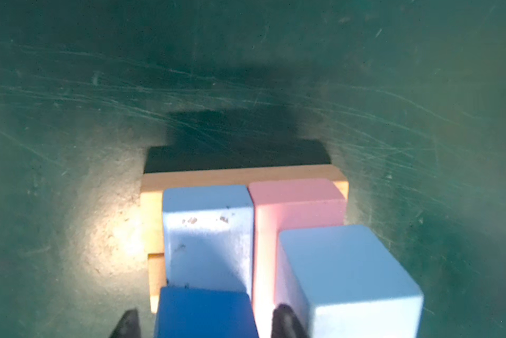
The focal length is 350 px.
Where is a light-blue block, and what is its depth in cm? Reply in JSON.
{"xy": [209, 213], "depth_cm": 11.0}
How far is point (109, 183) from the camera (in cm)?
13.6
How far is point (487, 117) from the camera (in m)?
0.14
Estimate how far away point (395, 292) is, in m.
0.09
